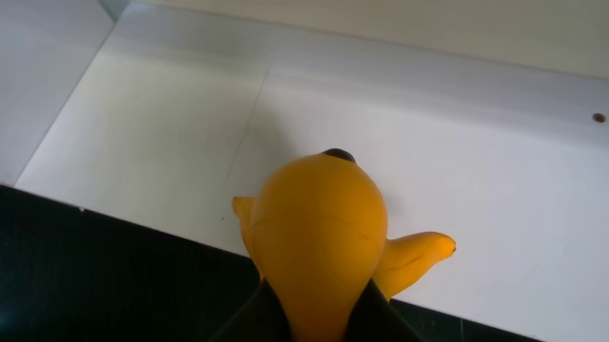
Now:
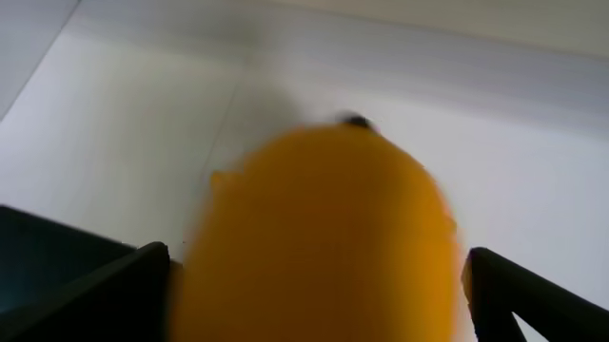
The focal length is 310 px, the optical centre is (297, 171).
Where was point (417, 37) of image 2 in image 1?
[409, 61]
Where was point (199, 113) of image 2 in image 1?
[221, 124]
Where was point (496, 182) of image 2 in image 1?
[476, 185]
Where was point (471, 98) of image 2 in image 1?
[455, 113]
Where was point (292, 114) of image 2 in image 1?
[302, 125]
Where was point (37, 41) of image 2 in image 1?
[77, 60]
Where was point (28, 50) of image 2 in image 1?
[69, 68]
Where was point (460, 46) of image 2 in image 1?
[446, 68]
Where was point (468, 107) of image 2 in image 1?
[453, 121]
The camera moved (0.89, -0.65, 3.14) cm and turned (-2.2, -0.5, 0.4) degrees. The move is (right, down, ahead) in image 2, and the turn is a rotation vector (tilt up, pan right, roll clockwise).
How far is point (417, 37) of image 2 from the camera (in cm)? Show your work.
Match in image 1: (409, 61)
Lens distortion: small
Corrected for the turn = (409, 61) rotated by (2.2, 0.5, -0.4) degrees = (413, 46)
Shift in y = 46 - 37 = 9 px, too small to triangulate
Depth ≈ 22.0 cm
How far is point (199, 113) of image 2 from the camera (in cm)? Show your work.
Match in image 1: (221, 124)
Lens distortion: small
Corrected for the turn = (221, 124) rotated by (2.2, 0.5, -0.4) degrees = (223, 112)
Shift in x = 223 - 199 = 24 px
Pixels from centre = 223 - 297 = -74 px
Depth = (focal length · move right - pixels from centre · move ahead) / shift = (310 · 0.89 - (-74) · 3.14) / 24 = (275.9 - (-232.36)) / 24 = 508.26 / 24 = 21.2 cm
